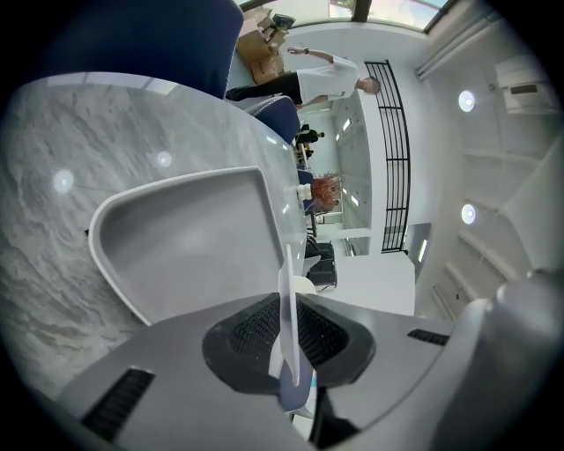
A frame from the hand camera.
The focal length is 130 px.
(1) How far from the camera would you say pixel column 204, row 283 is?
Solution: 0.12 m
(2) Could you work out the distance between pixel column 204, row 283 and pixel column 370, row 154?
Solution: 4.12 m
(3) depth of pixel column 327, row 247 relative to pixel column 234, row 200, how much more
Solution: 3.20 m
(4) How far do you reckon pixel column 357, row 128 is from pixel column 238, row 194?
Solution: 4.63 m
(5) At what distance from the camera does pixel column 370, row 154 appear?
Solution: 2.91 m
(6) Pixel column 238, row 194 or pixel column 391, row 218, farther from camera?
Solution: Pixel column 391, row 218
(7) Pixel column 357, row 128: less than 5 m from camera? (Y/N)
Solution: Y
